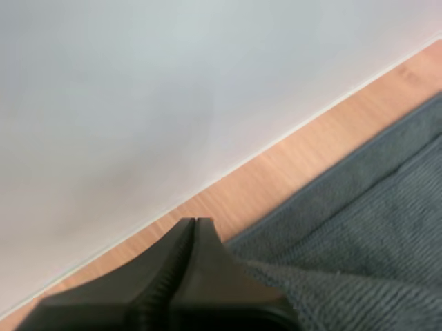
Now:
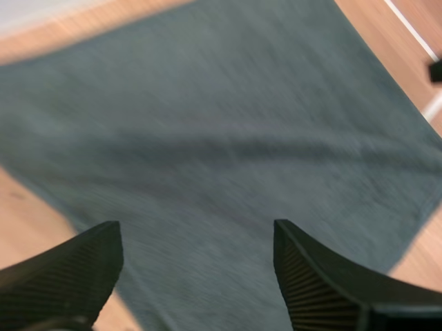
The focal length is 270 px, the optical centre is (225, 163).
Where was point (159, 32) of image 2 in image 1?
[384, 148]
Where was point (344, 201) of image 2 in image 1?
out of view
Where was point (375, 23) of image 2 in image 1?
out of view
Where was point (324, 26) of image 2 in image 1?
out of view
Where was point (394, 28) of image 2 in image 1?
out of view
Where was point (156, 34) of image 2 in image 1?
[380, 152]
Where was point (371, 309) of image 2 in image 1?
on the gripper
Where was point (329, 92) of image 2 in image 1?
out of view
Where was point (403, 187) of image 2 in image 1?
out of view
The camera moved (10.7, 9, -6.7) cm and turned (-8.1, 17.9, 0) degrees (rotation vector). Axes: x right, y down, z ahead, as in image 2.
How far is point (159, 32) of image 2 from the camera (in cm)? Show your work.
Same point in image 1: (384, 148)
Lens distortion: small
Corrected for the turn = (384, 148) rotated by (8.1, -17.9, 0) degrees = (287, 113)
Shift in x = 287 - 159 = 128 px
Pixels from centre = 287 - 225 = 62 px
Depth = (focal length * move right - pixels from centre * move ahead) / shift = (270 * 10.7 - 62 * (-6.7)) / 128 = (2889 - (-415.4)) / 128 = 3304.4 / 128 = 25.8 cm
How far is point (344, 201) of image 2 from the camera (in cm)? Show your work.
Same point in image 1: out of view, so can't triangulate
Estimated depth ≈ 27.1 cm
